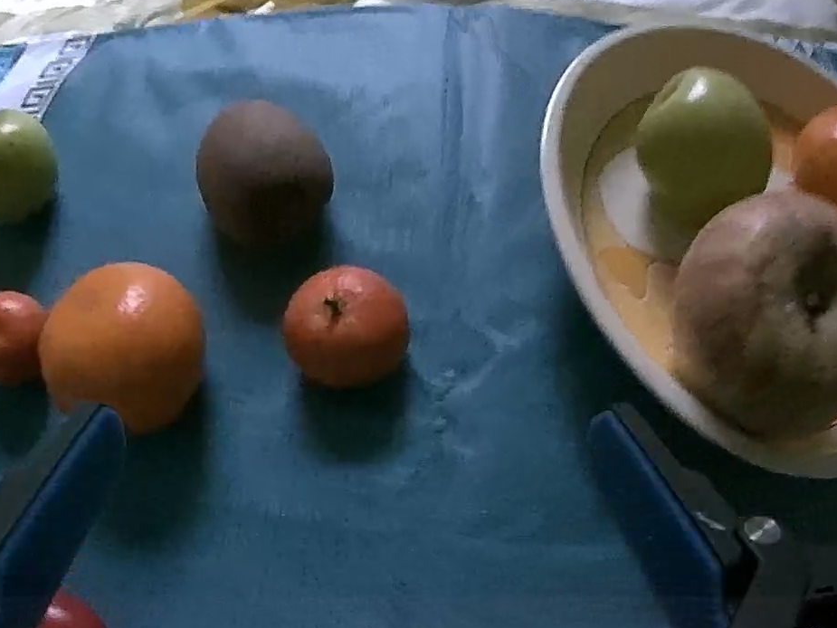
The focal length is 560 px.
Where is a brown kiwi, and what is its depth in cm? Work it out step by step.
Location: (262, 170)
Endpoints: (202, 199), (324, 149)
Apparent span = sqrt((324 - 202)^2 + (199 - 149)^2) = 132 px
Actual span: about 4.8 cm
Distance = focal length * actual span / apparent span = 560 * 4.8 / 132 = 20.4 cm
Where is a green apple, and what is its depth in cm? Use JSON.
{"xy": [704, 146], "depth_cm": 15.6}
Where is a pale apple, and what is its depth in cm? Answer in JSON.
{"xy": [785, 309], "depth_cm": 10.6}
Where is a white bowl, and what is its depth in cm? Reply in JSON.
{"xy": [568, 195], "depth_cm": 17.6}
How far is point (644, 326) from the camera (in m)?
0.17
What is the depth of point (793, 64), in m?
0.19
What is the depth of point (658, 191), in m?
0.18
